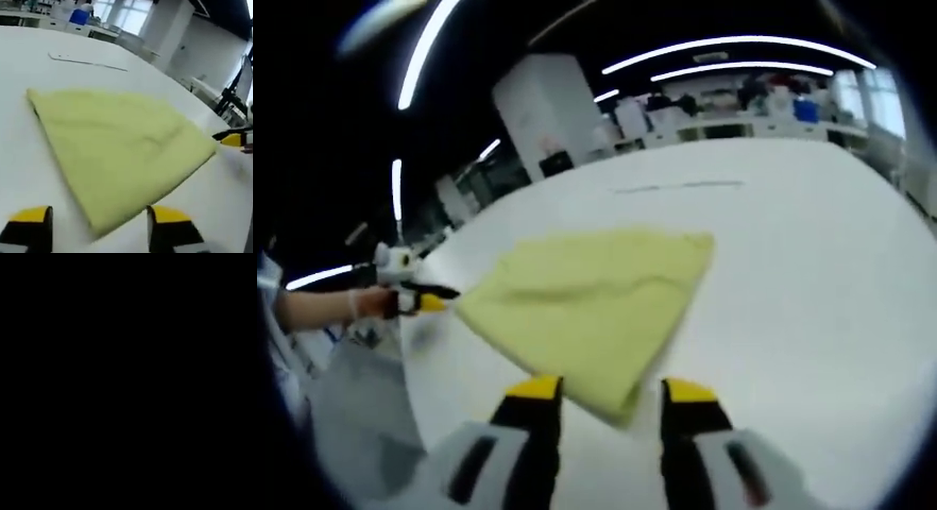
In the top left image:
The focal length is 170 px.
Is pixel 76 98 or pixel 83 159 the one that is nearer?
pixel 83 159

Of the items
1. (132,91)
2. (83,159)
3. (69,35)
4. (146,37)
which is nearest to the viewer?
(83,159)

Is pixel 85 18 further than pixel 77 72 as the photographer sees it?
Yes

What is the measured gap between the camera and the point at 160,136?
0.970 ft

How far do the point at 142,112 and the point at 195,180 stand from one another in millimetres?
167

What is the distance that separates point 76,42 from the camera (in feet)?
2.301

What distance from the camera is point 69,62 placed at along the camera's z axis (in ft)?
1.400

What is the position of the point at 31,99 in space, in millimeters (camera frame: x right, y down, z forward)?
(-132, -41, 210)

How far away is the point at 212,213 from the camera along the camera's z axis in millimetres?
198

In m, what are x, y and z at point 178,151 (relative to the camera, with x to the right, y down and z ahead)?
(0.093, 0.042, 0.285)

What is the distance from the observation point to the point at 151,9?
4638mm

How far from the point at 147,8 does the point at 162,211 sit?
6227mm

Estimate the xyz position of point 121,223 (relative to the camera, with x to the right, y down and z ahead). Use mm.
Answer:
(-2, 87, 134)

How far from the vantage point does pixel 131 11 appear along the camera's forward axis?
16.692 ft

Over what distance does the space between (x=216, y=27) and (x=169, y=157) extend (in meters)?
5.548

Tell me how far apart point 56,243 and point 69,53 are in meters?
0.541

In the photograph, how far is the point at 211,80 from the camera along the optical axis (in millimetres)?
4314

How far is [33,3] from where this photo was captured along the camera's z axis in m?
3.659

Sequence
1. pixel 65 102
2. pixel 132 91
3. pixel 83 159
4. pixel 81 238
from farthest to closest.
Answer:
1. pixel 132 91
2. pixel 65 102
3. pixel 83 159
4. pixel 81 238

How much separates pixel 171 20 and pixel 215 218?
15.189 feet

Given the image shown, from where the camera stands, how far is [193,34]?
444.4cm

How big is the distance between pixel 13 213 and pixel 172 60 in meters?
5.549

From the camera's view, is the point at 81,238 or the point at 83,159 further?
the point at 83,159
